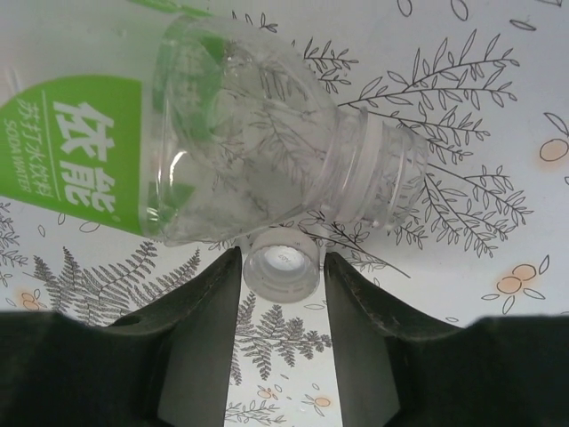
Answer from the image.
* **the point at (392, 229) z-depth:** 5.5 in
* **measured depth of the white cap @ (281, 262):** 5.6 in
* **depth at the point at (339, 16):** 4.2 in
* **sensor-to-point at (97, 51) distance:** 2.6 in
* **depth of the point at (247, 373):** 7.7 in
